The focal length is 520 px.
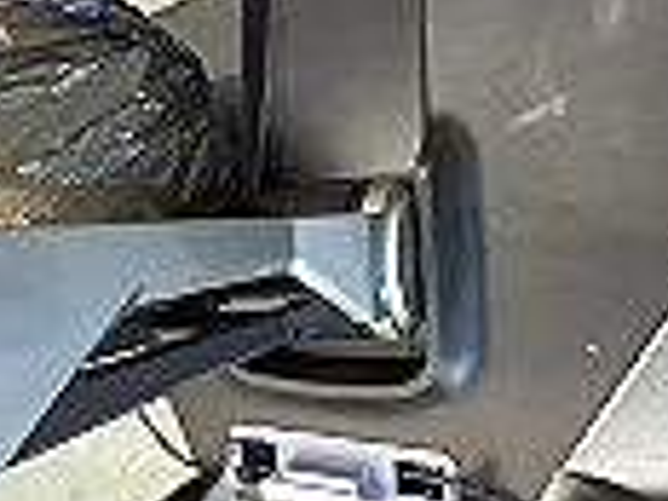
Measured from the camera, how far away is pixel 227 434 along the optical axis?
51.6 cm

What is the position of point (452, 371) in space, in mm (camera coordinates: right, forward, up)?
(88, 393, -91)

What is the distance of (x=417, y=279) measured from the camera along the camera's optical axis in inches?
15.03

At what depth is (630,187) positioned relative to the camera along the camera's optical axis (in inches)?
14.25

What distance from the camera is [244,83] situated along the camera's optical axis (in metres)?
0.525

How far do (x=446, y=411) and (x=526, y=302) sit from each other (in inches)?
4.04

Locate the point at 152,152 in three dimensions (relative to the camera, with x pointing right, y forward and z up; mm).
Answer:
(-120, 343, 65)

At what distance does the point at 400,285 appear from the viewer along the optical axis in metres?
0.359

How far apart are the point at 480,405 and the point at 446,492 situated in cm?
7.4

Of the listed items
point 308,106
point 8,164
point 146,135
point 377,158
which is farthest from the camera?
point 308,106

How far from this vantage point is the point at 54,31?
30.7 centimetres

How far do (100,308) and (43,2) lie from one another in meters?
0.236

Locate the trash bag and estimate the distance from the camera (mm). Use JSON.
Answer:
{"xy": [25, 106], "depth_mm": 292}

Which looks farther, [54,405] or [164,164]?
[164,164]

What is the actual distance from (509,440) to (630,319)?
11.9 cm

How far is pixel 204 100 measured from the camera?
395mm

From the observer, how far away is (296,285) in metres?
0.306

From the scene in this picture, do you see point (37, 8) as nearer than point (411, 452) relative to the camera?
Yes
